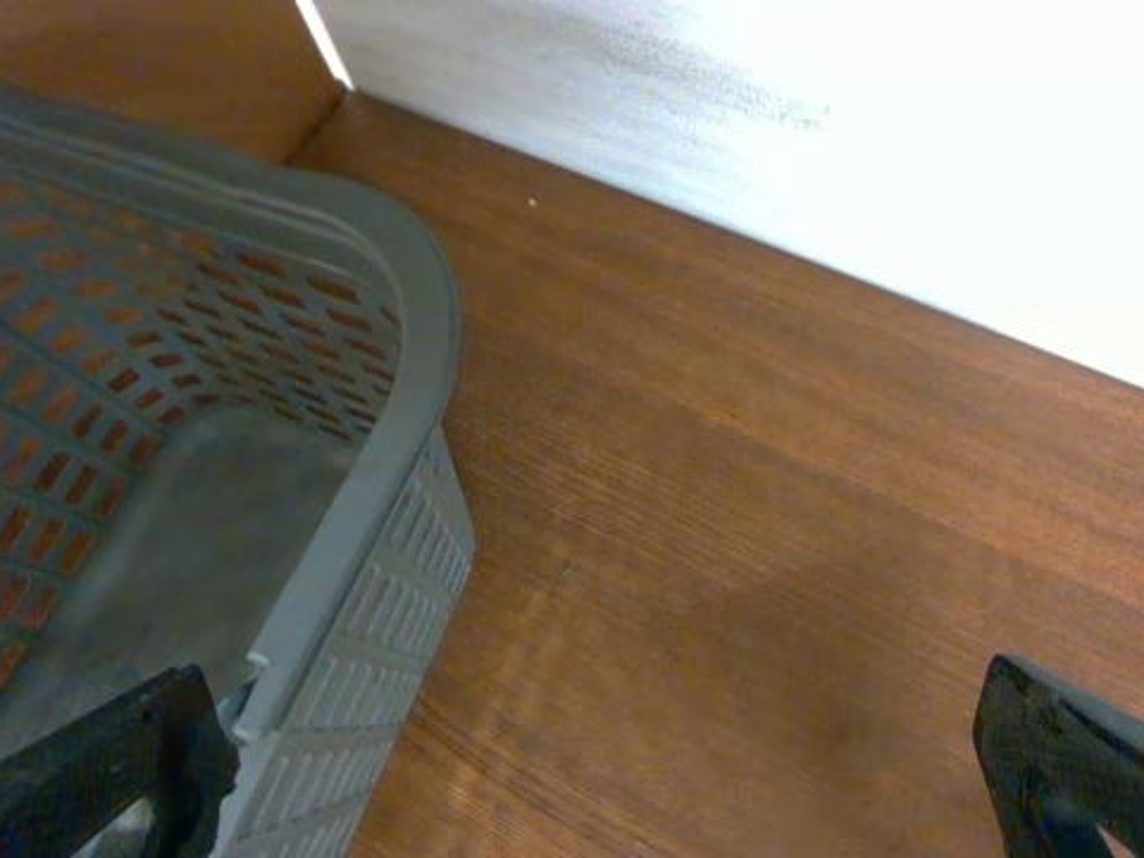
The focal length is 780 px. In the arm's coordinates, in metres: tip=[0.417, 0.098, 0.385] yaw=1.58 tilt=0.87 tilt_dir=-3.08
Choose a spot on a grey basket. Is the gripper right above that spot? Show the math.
Grey basket: at (148, 311)
Where the gripper would land: (641, 752)
Error right in the image: about -0.272 m
Error up in the image: about 0.224 m
Image right, in the arm's axes = (cos(yaw), sin(yaw)) = (cos(1.58), sin(1.58)) = (-0.009, 1.000)
Image up, in the arm's axes = (-sin(yaw), cos(yaw)) = (-1.000, -0.009)
Move = error right * image right + error up * image up = -0.272 * (-0.009, 1.000) + 0.224 * (-1.000, -0.009) = (-0.222, -0.274) m
Target = tip + move = (0.417, 0.098) + (-0.222, -0.274) = (0.195, -0.176) m
Length of the move = sqrt((-0.222)^2 + (-0.274)^2) = 0.353 m
Lined up (within 0.02 m)? 0.353 >= 0.02, so no
